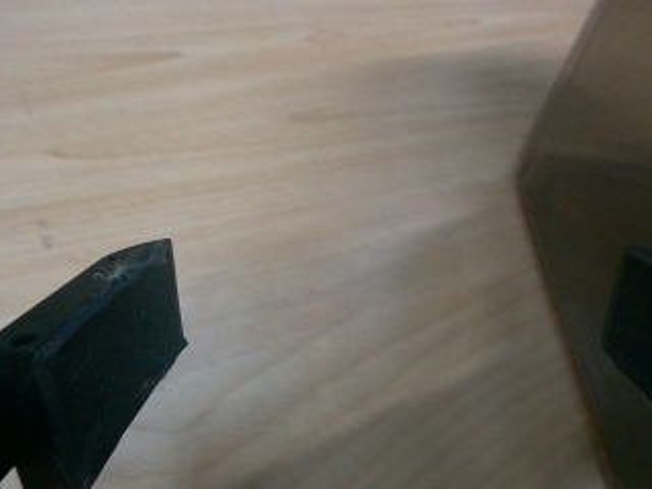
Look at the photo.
**Tell me how far into the scene the surface at column 121, row 56 sits, measured from the camera. (Unit: meters)**
0.199 m

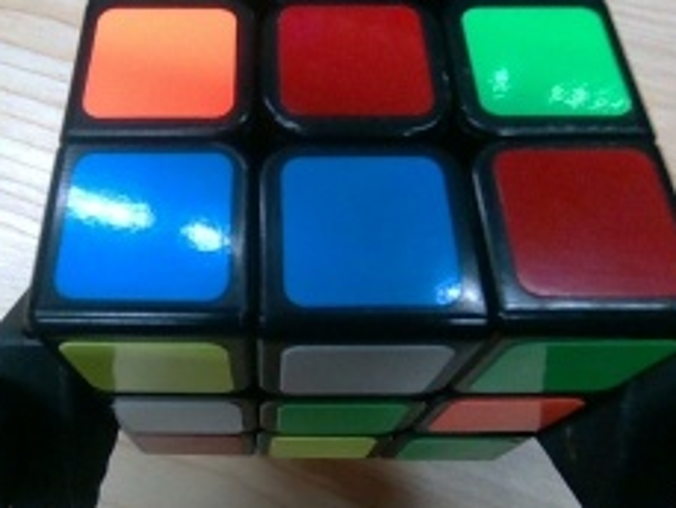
**Tell me how far into the scene the cube at column 367, row 143 sits, measured from the camera. (Unit: meters)**
0.060 m

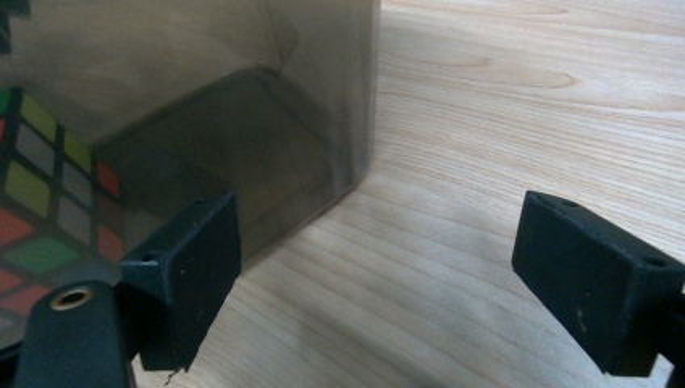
**Tell me how far into the scene the surface at column 451, row 96 sits, measured from the camera. (Unit: meters)**
0.178 m

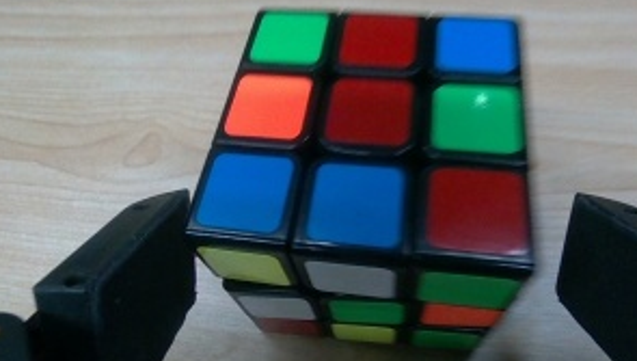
**Tell me how far into the scene the puzzle cube at column 370, row 154 sits, measured from the camera. (Unit: meters)**
0.077 m

